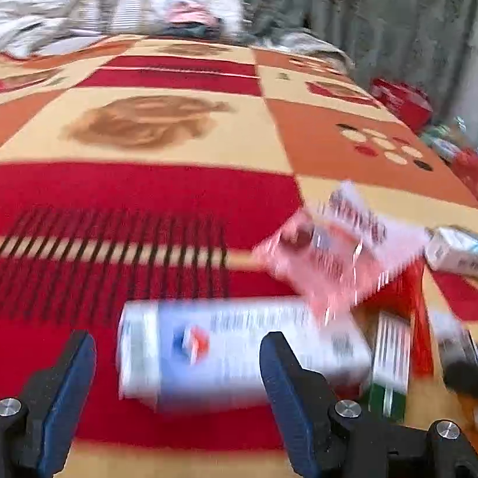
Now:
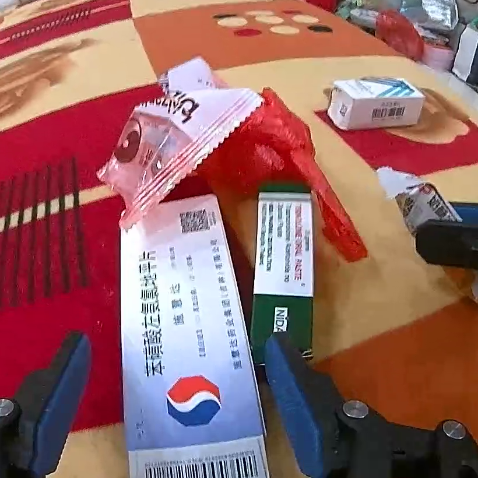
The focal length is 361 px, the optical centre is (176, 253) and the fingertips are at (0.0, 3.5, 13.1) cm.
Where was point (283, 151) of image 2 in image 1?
[407, 282]
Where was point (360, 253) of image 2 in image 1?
[428, 370]
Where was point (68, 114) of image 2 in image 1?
[212, 174]
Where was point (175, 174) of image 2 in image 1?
[360, 288]
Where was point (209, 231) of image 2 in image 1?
[347, 328]
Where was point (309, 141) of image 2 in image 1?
[422, 278]
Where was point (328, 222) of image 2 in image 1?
[415, 342]
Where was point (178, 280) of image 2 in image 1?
[306, 357]
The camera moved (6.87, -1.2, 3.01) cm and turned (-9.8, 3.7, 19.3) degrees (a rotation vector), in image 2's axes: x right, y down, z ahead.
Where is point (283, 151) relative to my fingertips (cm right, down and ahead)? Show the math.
Same point in image 1: (407, 282)
Lens distortion: too large to triangulate
Depth ≈ 15.2 cm
Right of the camera ≈ 4.8 cm
Down from the camera ≈ -4.6 cm
Offset = (right, down, depth) - fingertips = (4.8, -4.6, 15.2) - (0.0, 3.5, 13.1) = (4.8, -8.1, 2.1) cm
If I closed now, would that point be between the fingertips? no
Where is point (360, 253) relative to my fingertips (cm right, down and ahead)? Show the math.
Same point in image 1: (428, 370)
Lens distortion: too large to triangulate
Depth ≈ 14.8 cm
Right of the camera ≈ 8.3 cm
Down from the camera ≈ 0.0 cm
Offset = (right, down, depth) - fingertips = (8.3, 0.0, 14.8) - (0.0, 3.5, 13.1) = (8.3, -3.5, 1.7) cm
If I closed now, would that point be between the fingertips? no
